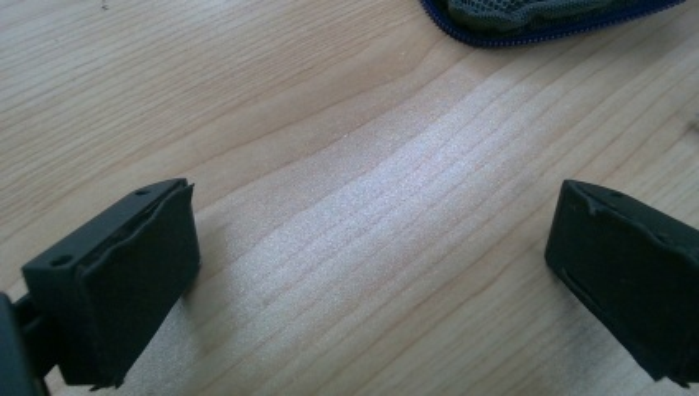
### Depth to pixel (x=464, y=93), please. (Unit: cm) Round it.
12

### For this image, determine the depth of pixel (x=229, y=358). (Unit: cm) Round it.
9

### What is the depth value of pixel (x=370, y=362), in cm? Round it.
9

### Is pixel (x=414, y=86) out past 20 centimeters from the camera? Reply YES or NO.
NO.

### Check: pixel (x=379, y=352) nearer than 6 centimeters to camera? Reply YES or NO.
NO.

